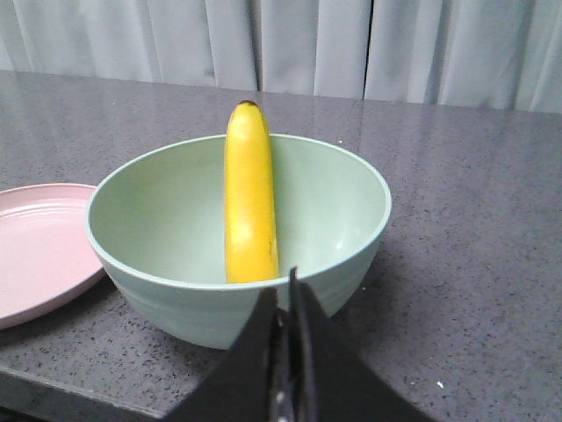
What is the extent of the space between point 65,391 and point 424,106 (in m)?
0.66

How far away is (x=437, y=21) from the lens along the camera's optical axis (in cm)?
68.1

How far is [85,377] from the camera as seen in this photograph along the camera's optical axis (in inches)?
11.06

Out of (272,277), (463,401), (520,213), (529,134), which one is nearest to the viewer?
(463,401)

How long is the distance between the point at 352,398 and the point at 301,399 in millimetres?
17

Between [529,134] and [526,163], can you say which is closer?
[526,163]

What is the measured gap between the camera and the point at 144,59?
86.2 centimetres

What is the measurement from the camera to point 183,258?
350 mm

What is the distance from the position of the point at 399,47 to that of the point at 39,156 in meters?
0.57

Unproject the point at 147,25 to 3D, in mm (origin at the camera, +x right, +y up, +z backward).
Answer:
(-246, 331, -821)

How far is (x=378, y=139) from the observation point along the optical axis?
61.8 cm

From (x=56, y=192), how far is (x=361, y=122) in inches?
17.17

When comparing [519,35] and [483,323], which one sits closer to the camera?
[483,323]

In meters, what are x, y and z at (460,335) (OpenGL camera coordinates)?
(0.128, -0.095, -0.307)

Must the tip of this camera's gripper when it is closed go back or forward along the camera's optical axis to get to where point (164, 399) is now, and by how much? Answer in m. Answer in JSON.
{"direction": "forward", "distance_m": 0.150}

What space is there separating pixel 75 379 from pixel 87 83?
74.1 centimetres

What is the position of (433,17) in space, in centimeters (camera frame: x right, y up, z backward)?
(24.1, 28.6, -67.9)

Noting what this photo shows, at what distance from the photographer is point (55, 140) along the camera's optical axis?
0.62 metres

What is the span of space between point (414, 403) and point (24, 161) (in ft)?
1.78

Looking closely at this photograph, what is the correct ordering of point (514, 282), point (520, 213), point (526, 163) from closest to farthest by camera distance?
point (514, 282), point (520, 213), point (526, 163)

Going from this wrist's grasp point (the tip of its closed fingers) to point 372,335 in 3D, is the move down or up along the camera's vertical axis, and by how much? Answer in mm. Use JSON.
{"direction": "down", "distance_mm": 63}

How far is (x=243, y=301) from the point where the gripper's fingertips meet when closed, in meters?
0.10

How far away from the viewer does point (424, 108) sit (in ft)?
2.38

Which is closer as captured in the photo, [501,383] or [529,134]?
[501,383]

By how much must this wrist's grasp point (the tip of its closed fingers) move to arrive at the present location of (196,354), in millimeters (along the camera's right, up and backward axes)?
(-59, -72, -178)

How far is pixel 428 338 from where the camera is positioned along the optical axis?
30.5cm

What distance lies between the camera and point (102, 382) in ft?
0.91
